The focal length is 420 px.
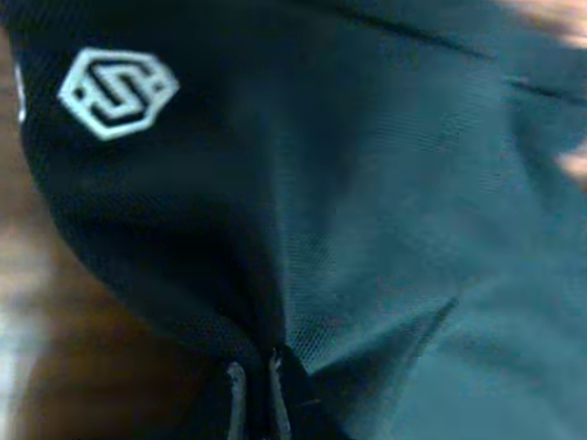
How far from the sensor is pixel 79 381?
0.355 feet

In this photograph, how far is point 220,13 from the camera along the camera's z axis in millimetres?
90

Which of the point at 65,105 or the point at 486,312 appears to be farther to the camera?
the point at 486,312

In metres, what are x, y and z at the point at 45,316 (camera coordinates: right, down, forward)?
(-0.063, 0.024, 0.099)

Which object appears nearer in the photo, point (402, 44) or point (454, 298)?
point (402, 44)

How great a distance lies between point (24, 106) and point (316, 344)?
0.098 meters

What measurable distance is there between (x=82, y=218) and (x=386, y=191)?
0.082m

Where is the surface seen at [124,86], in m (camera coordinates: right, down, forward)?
(-0.037, -0.029, 0.087)

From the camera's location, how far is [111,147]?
0.291 feet

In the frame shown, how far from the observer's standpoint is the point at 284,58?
99mm

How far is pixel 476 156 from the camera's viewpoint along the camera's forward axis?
131 mm

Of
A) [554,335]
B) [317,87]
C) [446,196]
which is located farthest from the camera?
[554,335]

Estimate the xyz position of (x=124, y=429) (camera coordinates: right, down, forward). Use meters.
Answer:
(-0.050, 0.062, 0.118)

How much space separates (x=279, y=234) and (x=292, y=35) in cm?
4.9

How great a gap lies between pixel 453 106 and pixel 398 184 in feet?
0.085

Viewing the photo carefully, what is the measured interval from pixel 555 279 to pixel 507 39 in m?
0.099

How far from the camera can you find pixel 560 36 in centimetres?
13.2

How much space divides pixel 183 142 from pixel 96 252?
0.032 metres

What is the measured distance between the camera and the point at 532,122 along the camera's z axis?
13.6cm

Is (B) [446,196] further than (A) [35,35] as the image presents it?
Yes

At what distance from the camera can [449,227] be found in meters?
0.138

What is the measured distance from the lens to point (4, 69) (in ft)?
0.262

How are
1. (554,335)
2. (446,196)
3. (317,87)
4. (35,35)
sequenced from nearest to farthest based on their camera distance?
(35,35) < (317,87) < (446,196) < (554,335)
